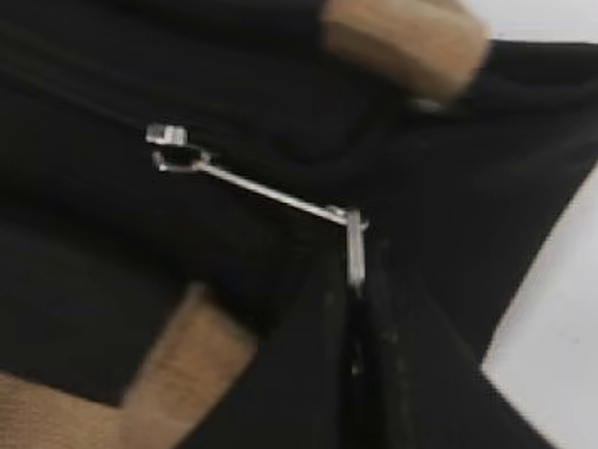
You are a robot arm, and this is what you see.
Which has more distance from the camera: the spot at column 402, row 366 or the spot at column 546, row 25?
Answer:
The spot at column 546, row 25.
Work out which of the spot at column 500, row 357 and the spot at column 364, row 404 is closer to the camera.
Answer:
The spot at column 364, row 404.
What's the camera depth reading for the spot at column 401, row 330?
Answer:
9.5 centimeters.
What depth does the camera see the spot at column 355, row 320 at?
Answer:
10.1 centimeters.
